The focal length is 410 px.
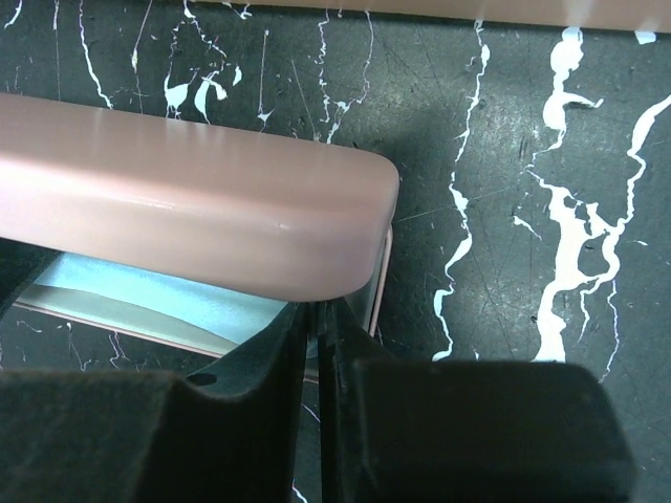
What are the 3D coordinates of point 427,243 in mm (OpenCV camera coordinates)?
(31, -4, 142)

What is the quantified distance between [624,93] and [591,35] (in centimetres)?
2.0

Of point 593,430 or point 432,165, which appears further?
point 432,165

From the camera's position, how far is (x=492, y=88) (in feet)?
0.414

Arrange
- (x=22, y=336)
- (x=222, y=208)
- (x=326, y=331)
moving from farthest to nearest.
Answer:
1. (x=22, y=336)
2. (x=326, y=331)
3. (x=222, y=208)

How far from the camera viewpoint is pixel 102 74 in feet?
0.492

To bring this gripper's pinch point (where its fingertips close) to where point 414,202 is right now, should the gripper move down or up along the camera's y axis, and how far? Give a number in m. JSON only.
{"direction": "up", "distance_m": 0.035}

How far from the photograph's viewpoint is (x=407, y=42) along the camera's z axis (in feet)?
0.419

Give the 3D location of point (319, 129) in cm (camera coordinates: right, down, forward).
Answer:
(-0.6, -4.3, 14.0)

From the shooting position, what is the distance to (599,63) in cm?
11.9

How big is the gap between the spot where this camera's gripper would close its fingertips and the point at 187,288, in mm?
51

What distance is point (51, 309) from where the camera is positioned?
167 mm

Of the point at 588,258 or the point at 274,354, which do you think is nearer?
the point at 274,354

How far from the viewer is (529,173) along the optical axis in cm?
13.0

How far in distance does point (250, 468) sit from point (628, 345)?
0.442ft

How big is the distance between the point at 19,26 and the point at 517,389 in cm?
20.1

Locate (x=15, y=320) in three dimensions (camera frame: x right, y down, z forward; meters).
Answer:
(-0.148, 0.030, 0.188)

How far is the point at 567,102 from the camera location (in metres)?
0.123

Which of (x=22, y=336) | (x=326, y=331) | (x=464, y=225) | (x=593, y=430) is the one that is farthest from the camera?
(x=22, y=336)

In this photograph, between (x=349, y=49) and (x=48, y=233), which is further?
(x=349, y=49)

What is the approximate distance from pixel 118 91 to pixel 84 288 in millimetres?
80

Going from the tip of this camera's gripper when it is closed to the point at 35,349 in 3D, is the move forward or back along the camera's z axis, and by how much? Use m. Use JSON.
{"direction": "forward", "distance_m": 0.041}

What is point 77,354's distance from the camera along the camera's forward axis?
18.6 centimetres

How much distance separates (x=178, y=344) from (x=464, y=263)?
11.3cm

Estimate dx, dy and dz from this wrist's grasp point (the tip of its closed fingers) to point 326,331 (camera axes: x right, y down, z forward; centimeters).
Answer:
(0.5, 0.5, -3.1)

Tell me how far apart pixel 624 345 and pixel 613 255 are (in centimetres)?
3.2

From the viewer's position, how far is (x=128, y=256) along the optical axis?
0.315ft
